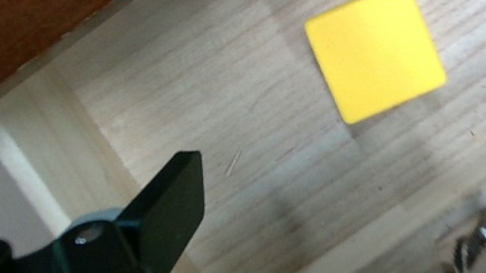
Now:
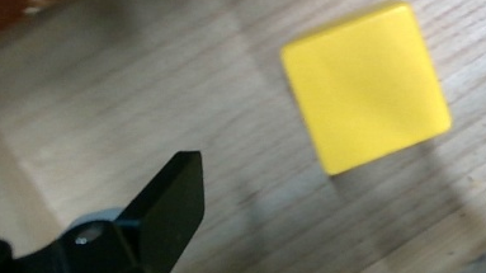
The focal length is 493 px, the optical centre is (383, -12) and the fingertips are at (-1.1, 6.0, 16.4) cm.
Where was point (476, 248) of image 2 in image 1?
[475, 185]
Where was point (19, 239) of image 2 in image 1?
[106, 187]
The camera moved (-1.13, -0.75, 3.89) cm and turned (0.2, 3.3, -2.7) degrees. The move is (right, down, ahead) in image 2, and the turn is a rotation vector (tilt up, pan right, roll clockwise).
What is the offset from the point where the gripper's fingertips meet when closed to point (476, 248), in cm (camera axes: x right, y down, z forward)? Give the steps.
Same point in image 1: (475, 185)
Lens distortion: small
Corrected for the turn = (475, 185) rotated by (-0.2, -3.3, 2.7) degrees = (437, 189)
Disparity in y = 189 - 248 = -59 px
Pixels from centre = 189 - (-12) = 201 px
Depth = (focal length * move down - pixels from centre * move ahead) / disparity = (493 * (-0.75) - 201 * 3.89) / (-59) = (-369.75 - 781.89) / (-59) = -1151.64 / (-59) = 19.5 cm
Right of the camera = (x - centre x) * depth / focal length = (476 - 383) * 19.5 / 493 = 3.7 cm
Down from the camera = (y - centre y) * depth / focal length = (248 - (-12)) * 19.5 / 493 = 10.3 cm
Offset = (right, down, depth) - fingertips = (3.7, 10.3, 19.5) - (-1.1, 6.0, 16.4) = (4.8, 4.3, 3.1) cm
If I closed now, would that point be between the fingertips? no
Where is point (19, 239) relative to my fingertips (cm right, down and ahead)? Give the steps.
Same point in image 1: (106, 187)
Lens distortion: small
Corrected for the turn = (106, 187) rotated by (-0.2, -3.3, 2.7) degrees = (57, 182)
Disparity in y = 182 - 239 = -57 px
Pixels from centre = 182 - (-12) = 194 px
Depth = (focal length * move down - pixels from centre * move ahead) / disparity = (493 * (-0.75) - 194 * 3.89) / (-57) = (-369.75 - 754.66) / (-57) = -1124.41 / (-57) = 19.7 cm
Right of the camera ~ -14.8 cm
Down from the camera ~ 10.2 cm
Offset = (right, down, depth) - fingertips = (-14.8, 10.2, 19.7) - (-1.1, 6.0, 16.4) = (-13.7, 4.2, 3.3) cm
If I closed now, would that point be between the fingertips? no
